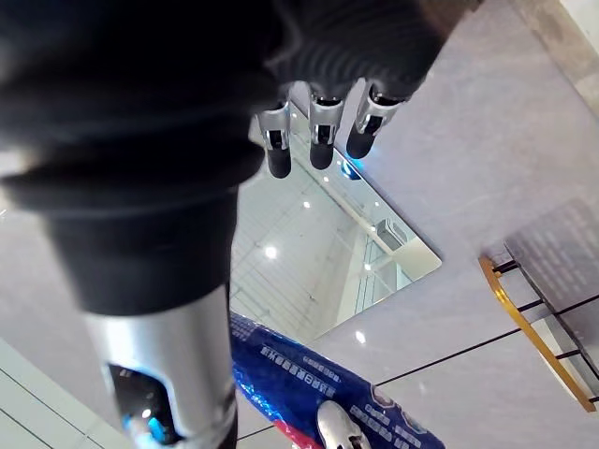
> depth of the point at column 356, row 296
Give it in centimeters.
62 centimeters
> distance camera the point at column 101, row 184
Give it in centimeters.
5 centimeters
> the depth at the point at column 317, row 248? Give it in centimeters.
59 centimeters
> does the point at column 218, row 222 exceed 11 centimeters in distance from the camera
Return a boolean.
false
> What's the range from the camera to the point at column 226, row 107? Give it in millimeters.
56 millimeters
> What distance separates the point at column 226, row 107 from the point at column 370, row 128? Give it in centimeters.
12 centimeters
